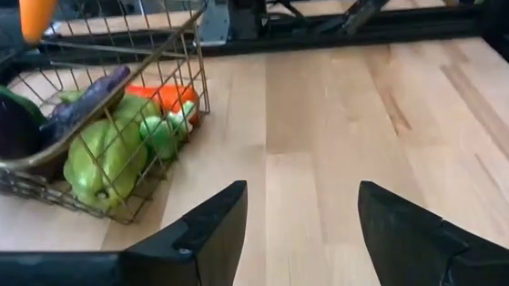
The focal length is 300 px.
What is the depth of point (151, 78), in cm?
42.1
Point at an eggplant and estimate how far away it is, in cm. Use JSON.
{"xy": [69, 115], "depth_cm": 28.4}
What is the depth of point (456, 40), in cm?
43.9
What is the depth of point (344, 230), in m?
0.243
